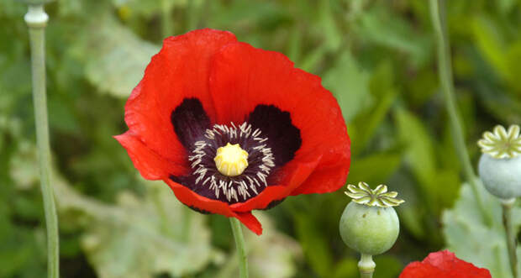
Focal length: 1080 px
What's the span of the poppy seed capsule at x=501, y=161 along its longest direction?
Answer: Looks like 31 mm.
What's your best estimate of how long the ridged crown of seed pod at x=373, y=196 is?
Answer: Roughly 24 mm at its longest.
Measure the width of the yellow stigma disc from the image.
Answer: It measures about 15 mm.
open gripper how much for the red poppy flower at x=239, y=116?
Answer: About 107 mm across.
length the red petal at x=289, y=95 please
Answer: It comes to about 79 mm.
